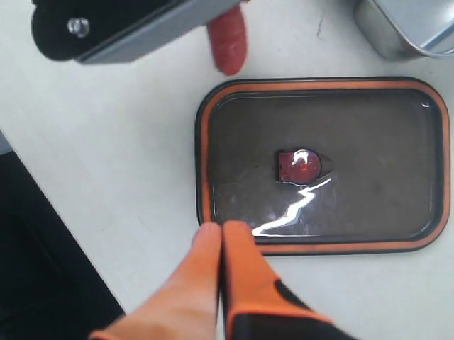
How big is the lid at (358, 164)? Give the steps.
Actual span: about 22.6 cm
Edge pixels: (197, 168), (448, 163)
Span in the image = sqrt((448 - 197)^2 + (168 - 163)^2) = 251 px
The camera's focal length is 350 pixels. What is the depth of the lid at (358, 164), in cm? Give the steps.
Depth = focal length * actual span / span in the image = 350 * 22.6 / 251 = 31.5 cm
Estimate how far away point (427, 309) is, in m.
0.322
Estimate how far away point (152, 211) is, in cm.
31.0
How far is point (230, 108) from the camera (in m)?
0.310
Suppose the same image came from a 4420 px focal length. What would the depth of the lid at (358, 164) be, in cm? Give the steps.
Depth = focal length * actual span / span in the image = 4420 * 22.6 / 251 = 398.0 cm
